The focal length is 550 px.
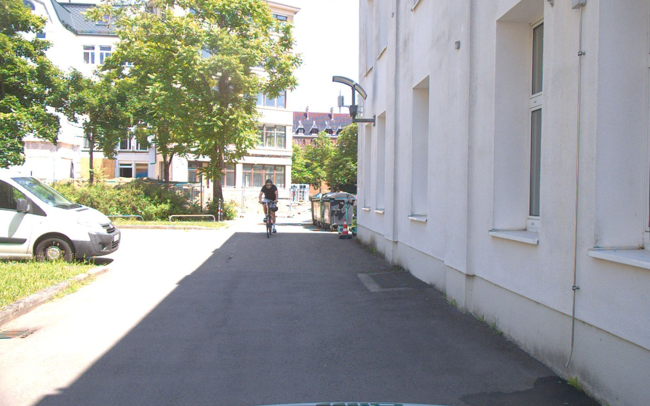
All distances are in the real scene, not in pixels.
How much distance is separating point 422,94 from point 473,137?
140 inches

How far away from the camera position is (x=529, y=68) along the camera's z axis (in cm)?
617

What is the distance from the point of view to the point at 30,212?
10395 millimetres

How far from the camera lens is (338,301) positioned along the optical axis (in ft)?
25.2

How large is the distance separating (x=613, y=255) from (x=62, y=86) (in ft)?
83.6

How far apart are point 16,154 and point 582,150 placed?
2564cm

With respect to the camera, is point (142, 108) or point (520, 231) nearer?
point (520, 231)

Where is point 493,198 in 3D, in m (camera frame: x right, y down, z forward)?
(1.86, -0.01, 6.24)

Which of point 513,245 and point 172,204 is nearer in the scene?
point 513,245

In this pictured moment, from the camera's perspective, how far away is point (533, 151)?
6.08 metres

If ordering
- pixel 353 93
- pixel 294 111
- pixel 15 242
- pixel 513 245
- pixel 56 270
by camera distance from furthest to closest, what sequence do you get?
pixel 294 111, pixel 353 93, pixel 15 242, pixel 56 270, pixel 513 245

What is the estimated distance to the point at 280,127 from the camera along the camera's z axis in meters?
62.4

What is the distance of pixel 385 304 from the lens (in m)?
7.35

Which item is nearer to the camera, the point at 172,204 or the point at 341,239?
the point at 341,239

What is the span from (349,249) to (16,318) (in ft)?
28.3

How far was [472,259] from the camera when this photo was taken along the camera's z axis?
6.73 metres

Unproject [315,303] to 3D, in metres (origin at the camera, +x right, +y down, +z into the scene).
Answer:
(-0.20, 1.37, 7.51)

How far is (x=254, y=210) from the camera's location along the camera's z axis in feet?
148

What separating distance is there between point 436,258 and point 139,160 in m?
54.9

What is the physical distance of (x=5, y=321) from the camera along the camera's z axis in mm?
6420

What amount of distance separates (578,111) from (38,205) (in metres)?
9.69

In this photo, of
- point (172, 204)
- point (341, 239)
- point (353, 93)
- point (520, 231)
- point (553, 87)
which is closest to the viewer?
point (553, 87)

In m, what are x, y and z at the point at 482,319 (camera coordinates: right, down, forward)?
(1.77, 1.33, 6.36)
